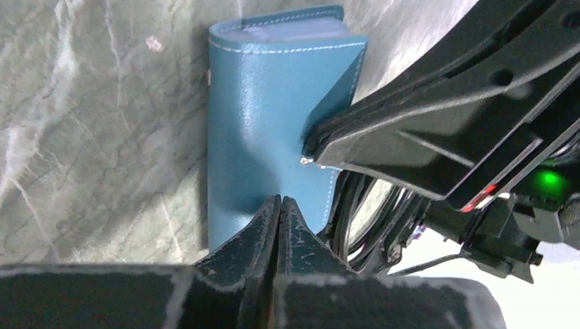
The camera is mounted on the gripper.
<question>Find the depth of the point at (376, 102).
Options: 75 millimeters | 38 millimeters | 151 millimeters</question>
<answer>151 millimeters</answer>
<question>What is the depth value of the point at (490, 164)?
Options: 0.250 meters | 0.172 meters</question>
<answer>0.172 meters</answer>
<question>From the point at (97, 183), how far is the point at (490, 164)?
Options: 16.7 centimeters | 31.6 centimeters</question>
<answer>16.7 centimeters</answer>
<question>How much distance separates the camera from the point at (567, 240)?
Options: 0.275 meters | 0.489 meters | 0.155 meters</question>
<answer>0.275 meters</answer>
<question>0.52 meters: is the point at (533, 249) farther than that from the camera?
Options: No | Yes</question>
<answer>No</answer>
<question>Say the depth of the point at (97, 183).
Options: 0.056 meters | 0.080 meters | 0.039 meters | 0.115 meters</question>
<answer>0.115 meters</answer>
